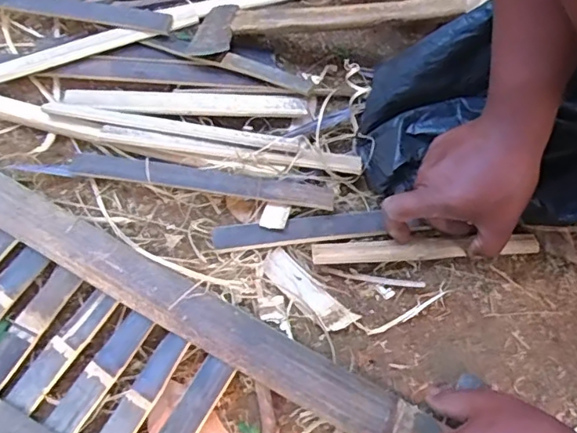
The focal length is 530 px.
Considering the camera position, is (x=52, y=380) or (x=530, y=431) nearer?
(x=530, y=431)

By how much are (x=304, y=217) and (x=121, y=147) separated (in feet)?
0.61

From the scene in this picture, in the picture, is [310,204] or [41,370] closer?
[41,370]

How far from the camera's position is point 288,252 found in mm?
487

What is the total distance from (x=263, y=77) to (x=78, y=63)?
18.5 cm

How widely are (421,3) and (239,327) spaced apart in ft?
1.15

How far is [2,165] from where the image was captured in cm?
51.2

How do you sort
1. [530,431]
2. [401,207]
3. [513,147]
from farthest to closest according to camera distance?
[401,207] > [513,147] > [530,431]

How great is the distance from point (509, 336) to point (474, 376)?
59mm

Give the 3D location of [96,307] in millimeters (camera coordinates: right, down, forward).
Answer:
(-159, 75, 441)

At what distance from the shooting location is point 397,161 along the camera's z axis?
466mm

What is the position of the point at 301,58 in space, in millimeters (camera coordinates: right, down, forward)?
(15, -173, 581)

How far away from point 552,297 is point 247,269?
0.28 meters

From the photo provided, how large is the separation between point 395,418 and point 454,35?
0.32 metres

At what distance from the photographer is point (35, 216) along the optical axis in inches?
18.29

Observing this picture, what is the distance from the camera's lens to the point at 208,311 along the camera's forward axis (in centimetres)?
43.2

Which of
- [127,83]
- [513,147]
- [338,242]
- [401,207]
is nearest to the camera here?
[513,147]

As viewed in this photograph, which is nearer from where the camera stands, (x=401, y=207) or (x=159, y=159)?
(x=401, y=207)

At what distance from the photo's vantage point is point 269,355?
41.8cm

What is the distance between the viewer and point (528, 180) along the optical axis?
40.2 centimetres

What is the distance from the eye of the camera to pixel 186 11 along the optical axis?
0.59 metres

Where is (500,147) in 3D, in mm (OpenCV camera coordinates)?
(164, -54, 401)

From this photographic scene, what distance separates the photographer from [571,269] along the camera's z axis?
18.89 inches
